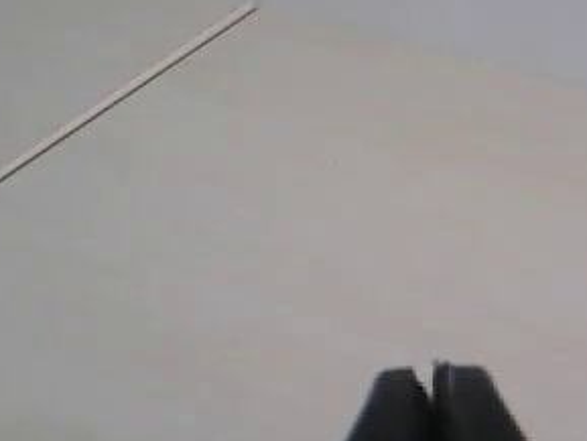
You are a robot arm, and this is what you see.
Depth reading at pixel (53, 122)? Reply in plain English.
0.585 m from the camera.

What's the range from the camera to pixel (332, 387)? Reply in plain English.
0.415 m or so.

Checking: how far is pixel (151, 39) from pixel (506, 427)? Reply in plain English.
About 0.619 m.

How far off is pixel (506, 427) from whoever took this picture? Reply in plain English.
About 0.096 m.

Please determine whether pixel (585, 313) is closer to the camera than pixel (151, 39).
yes

